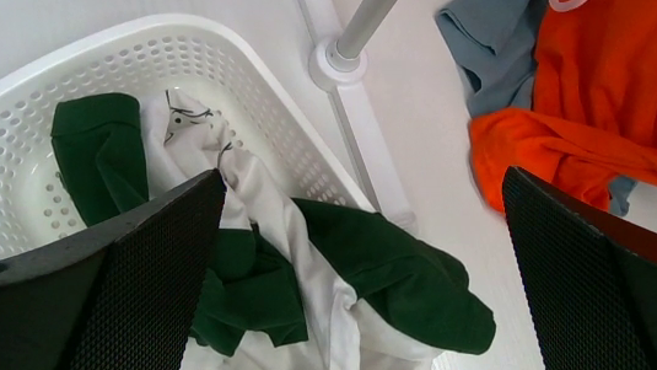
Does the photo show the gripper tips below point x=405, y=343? no
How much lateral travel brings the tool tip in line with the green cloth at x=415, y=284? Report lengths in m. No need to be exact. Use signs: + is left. -0.04
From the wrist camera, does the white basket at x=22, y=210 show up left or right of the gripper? left
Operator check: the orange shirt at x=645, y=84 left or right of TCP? right
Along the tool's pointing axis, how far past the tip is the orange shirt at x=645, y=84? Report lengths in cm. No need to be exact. 25
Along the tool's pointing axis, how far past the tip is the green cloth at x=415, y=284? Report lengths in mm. 45
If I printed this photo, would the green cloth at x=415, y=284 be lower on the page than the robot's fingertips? yes
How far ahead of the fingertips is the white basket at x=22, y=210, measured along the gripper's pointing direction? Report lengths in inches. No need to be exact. 4
